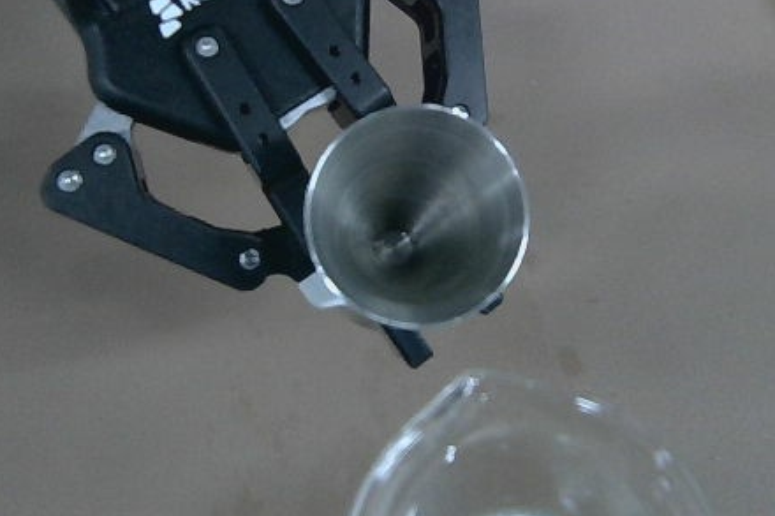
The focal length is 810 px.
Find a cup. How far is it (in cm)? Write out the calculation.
Position in the image: (516, 474)
Opposite edges: (370, 471), (684, 471)
Size in pixels = 684 - 370 = 314 px
Physical size ~ 14.2 cm
Depth = focal length * physical size / size in pixels = 810 * 14.2 / 314 = 36.6 cm
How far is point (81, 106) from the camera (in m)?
0.420
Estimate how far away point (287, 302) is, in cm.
38.8
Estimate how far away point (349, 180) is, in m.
0.186
